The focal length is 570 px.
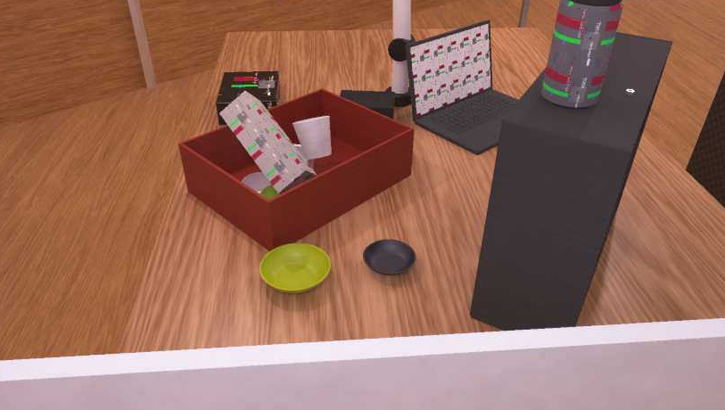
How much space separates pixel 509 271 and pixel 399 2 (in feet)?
2.85

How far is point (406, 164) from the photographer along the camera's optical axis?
127.0 centimetres

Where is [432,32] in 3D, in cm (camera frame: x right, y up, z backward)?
(26.6, 65.1, -212.7)

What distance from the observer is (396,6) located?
1.46 meters

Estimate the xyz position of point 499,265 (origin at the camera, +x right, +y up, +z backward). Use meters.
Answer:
(0.208, -0.091, -0.855)

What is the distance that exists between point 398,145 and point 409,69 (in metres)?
0.32

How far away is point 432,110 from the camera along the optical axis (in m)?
1.53

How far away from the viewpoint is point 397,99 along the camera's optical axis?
62.22 inches

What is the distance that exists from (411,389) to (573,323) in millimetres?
450

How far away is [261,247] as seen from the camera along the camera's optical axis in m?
1.09

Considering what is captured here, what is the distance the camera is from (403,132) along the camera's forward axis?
122.0cm

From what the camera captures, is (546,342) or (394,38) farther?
(394,38)

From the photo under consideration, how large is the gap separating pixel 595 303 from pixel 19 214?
98.00 inches

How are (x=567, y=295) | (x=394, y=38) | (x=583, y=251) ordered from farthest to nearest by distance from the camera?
(x=394, y=38)
(x=567, y=295)
(x=583, y=251)

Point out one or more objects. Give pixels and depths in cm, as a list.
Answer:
- bowl (295,267): 103.3 cm
- cup (314,136): 120.0 cm
- box (267,143): 109.0 cm

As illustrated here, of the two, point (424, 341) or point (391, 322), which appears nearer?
point (424, 341)

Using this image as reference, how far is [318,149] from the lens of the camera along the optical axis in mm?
1211

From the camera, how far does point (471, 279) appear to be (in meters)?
1.02
